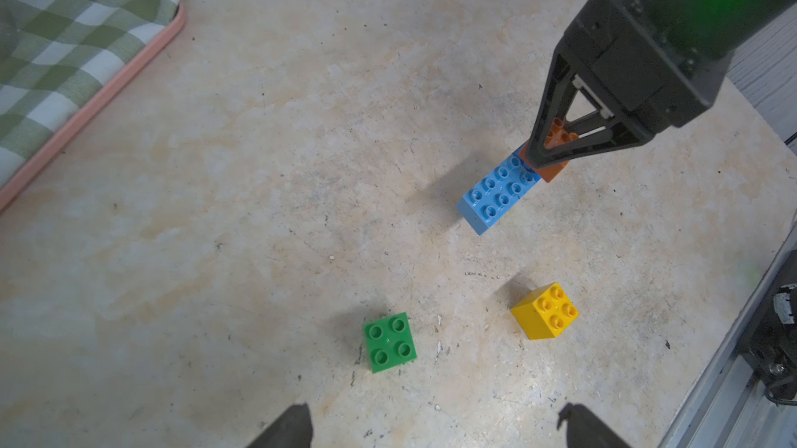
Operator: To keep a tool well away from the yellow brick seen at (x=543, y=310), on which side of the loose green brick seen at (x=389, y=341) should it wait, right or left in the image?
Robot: left
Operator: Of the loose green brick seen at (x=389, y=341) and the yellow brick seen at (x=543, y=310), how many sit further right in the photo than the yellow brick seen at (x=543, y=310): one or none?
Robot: none
